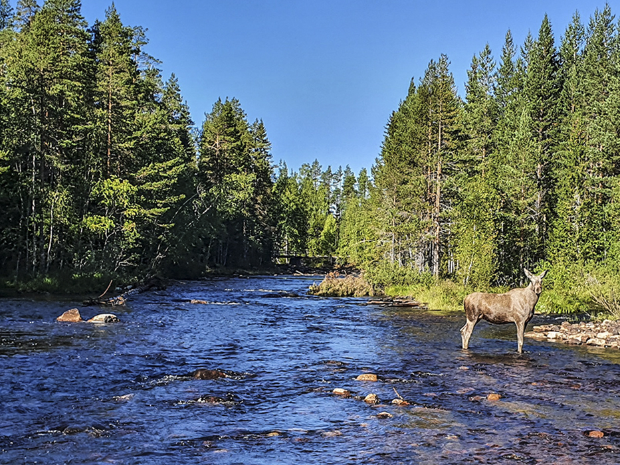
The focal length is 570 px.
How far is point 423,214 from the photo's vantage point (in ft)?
159

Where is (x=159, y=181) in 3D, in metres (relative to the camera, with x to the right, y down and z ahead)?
(-11.70, -3.94, 44.08)

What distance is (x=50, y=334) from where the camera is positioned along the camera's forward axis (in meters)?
18.6

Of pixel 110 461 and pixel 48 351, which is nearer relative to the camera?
pixel 110 461

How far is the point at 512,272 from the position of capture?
37.9m

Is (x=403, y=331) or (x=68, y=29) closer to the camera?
(x=403, y=331)

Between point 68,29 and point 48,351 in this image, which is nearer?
point 48,351

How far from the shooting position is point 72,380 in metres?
12.5

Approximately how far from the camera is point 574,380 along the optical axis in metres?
13.5

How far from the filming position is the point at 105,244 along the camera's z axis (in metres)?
38.9

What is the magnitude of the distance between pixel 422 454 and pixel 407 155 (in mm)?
41902

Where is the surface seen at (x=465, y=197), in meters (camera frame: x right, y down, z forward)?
(9.97, -2.24, 36.77)

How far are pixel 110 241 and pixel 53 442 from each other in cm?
3405

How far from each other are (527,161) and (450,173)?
7.17 metres

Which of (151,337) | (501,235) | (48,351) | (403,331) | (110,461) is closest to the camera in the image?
(110,461)

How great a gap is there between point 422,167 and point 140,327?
31.8 m

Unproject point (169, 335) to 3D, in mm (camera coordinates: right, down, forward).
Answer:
(-4914, 3604, 19836)

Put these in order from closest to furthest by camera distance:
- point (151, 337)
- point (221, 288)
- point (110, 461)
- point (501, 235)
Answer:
1. point (110, 461)
2. point (151, 337)
3. point (501, 235)
4. point (221, 288)

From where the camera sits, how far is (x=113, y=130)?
135 ft

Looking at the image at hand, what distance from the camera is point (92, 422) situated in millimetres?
9487

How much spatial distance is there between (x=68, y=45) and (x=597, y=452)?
41309 millimetres

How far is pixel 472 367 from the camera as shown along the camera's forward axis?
14946 mm

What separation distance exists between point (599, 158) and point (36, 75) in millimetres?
35124
